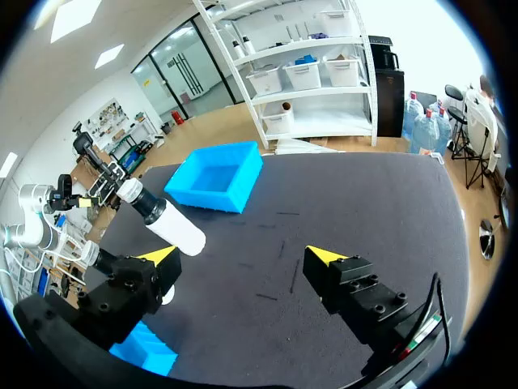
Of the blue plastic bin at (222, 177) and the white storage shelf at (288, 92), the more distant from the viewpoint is the white storage shelf.
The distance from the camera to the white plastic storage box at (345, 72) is eighty-nine centimetres.
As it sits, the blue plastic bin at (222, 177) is seven centimetres tall.
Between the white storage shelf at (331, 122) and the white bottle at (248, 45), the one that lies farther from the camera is the white storage shelf.
